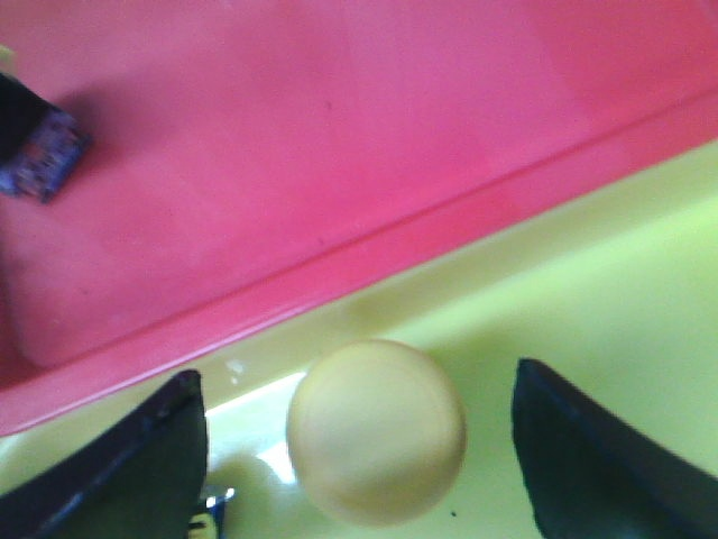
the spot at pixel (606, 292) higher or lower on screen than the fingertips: higher
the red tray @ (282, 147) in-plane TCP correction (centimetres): 3.3 to the left / 3.5 up
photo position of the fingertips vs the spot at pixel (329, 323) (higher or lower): lower
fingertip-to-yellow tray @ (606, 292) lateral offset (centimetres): 8.4 to the right
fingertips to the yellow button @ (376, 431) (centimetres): 0.1 to the right / 0.4 down / 0.2 back
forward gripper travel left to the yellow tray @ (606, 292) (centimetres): 8.0
